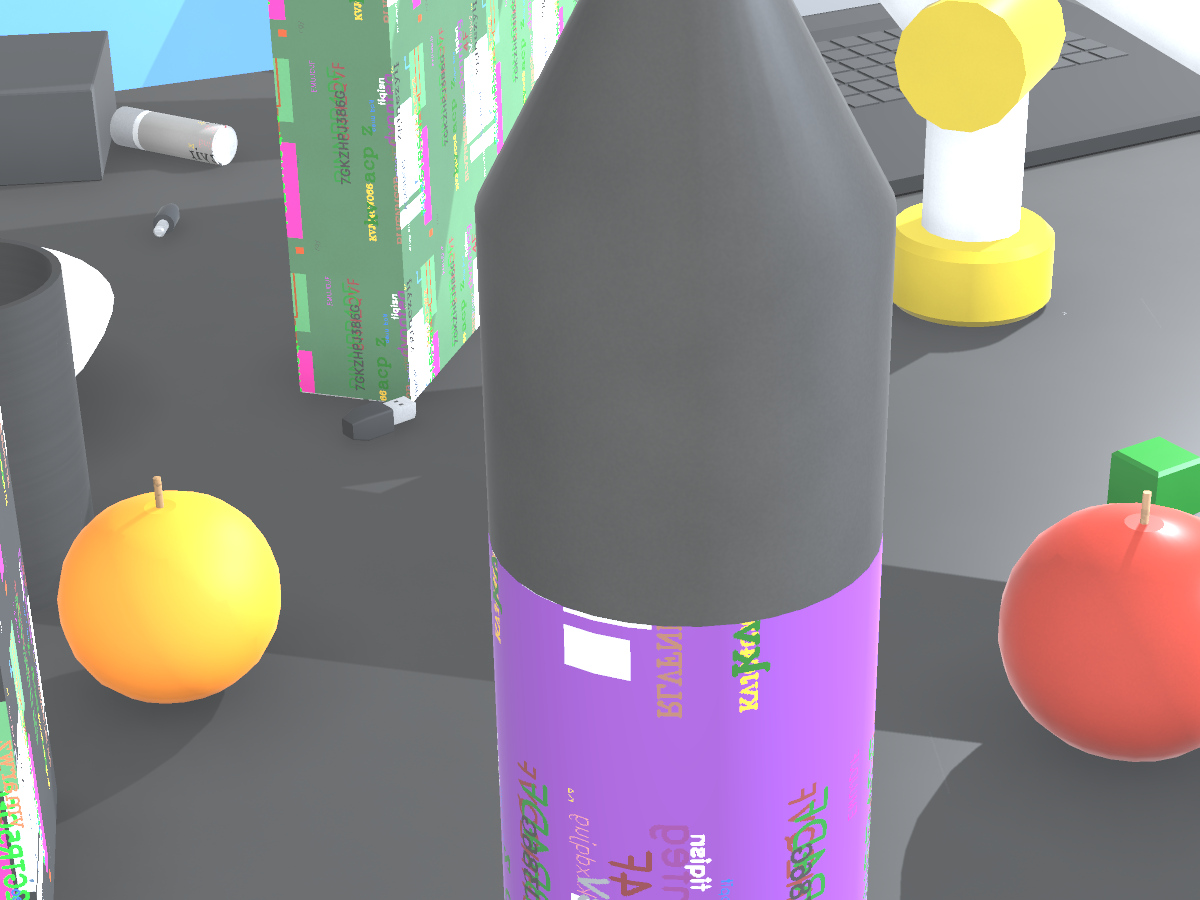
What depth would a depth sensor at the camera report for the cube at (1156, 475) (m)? 0.818 m
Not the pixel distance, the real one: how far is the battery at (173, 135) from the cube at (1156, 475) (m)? 0.594 m
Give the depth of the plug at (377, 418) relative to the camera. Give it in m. 0.903 m
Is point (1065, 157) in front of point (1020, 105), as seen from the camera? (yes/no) no
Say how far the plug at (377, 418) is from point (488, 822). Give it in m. 0.264 m
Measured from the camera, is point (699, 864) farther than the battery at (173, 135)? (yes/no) no
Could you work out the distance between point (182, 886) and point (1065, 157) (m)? 0.697 m
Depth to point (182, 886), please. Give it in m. 0.651 m
